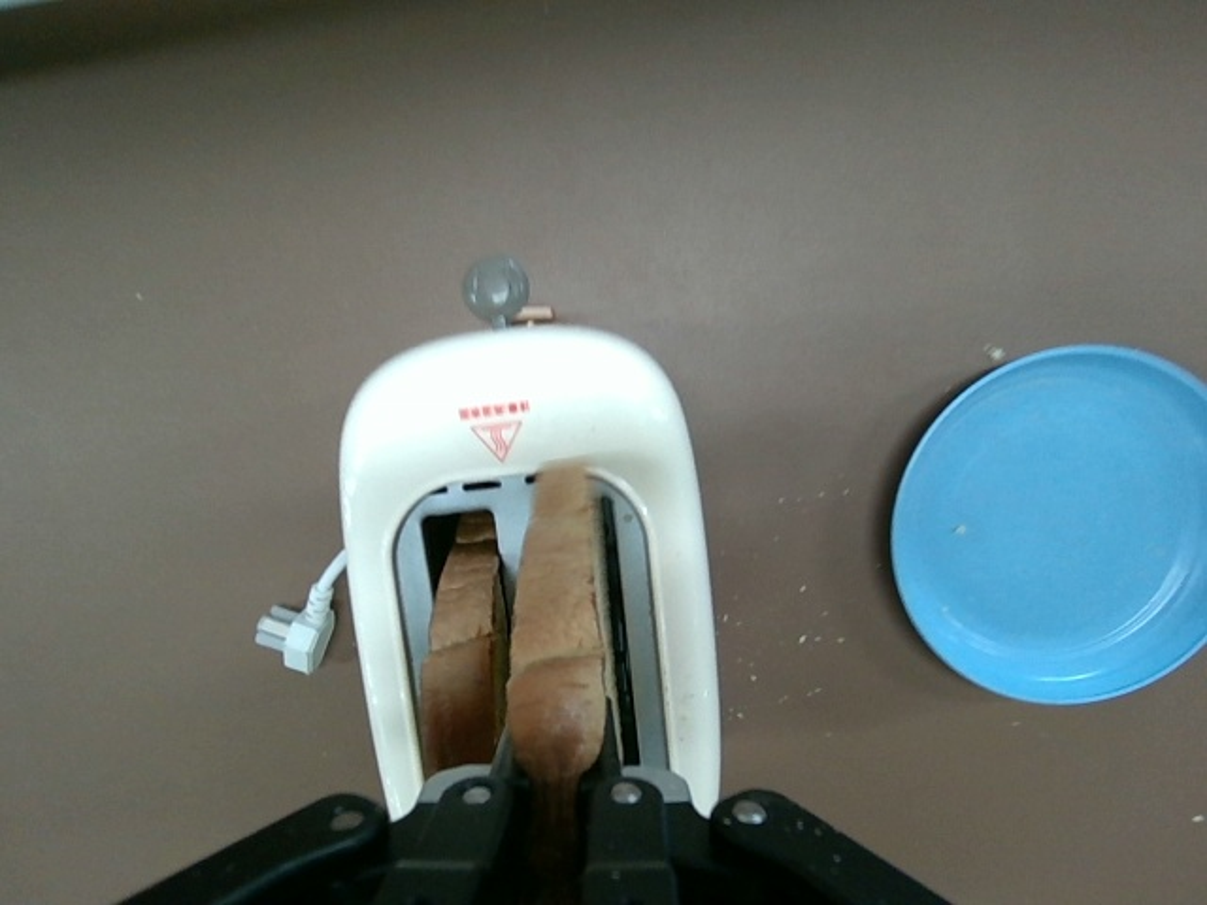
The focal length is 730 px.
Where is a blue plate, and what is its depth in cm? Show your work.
Position in the image: (1049, 517)
Opposite edges: (1049, 351), (1049, 702)
Apparent span = 702 − 351 = 351 px
Physical span ≈ 19.6 cm
Depth = focal length × physical span / apparent span = 730 × 19.6 / 351 = 40.8 cm
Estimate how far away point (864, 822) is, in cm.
43.9
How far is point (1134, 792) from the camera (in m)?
0.438
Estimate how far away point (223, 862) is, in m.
0.099
